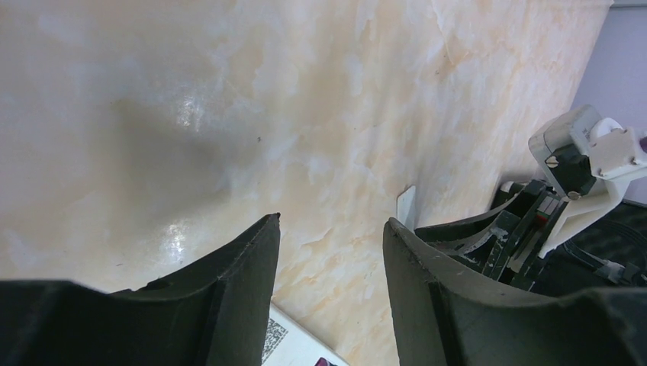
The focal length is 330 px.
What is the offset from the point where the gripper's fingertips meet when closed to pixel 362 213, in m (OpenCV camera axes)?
(0.024, 0.003, 0.094)

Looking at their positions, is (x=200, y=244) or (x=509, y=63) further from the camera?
(x=509, y=63)

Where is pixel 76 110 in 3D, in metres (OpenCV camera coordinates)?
(-0.083, -0.024, 0.107)

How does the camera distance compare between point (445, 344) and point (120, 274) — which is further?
point (120, 274)

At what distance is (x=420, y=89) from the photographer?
0.246 m

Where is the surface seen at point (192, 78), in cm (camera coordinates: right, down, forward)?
(-5.4, -4.1, 13.0)

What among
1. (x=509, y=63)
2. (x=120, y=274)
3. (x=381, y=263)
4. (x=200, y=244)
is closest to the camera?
(x=120, y=274)

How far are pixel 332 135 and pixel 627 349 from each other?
0.172 m

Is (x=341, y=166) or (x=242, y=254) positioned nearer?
(x=242, y=254)

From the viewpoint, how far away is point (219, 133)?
0.476 ft

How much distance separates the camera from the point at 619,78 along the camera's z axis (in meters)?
0.649

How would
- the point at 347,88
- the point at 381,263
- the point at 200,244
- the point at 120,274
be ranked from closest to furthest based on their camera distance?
the point at 120,274, the point at 200,244, the point at 347,88, the point at 381,263

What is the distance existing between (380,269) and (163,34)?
24.2cm

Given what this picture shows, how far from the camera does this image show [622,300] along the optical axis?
1.28 inches

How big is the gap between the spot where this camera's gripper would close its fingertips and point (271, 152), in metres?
0.049

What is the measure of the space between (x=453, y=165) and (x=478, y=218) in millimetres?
84

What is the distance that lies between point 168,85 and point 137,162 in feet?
0.105

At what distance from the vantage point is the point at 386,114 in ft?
0.743

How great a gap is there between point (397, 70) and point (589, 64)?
700mm

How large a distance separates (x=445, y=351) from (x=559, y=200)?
0.632ft

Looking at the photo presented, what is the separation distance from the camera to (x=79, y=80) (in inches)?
4.14

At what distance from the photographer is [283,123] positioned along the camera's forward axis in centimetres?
16.8

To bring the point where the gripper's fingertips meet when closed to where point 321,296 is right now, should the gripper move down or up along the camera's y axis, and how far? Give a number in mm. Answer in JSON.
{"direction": "down", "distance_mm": 64}

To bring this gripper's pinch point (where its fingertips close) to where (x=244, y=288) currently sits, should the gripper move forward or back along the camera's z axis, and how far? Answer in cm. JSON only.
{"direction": "back", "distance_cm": 6.0}

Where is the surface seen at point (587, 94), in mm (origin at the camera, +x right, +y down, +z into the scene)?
(542, -186, 681)

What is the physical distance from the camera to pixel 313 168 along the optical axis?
0.194m

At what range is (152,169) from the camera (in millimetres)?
130
